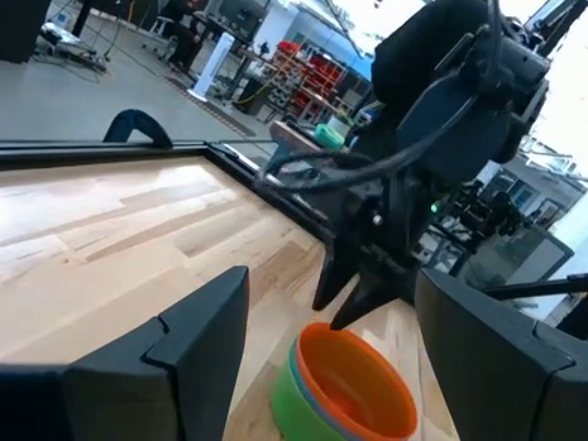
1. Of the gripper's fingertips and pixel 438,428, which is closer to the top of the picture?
the gripper's fingertips
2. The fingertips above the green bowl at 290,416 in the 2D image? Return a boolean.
true
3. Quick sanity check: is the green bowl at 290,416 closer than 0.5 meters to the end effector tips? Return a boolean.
true
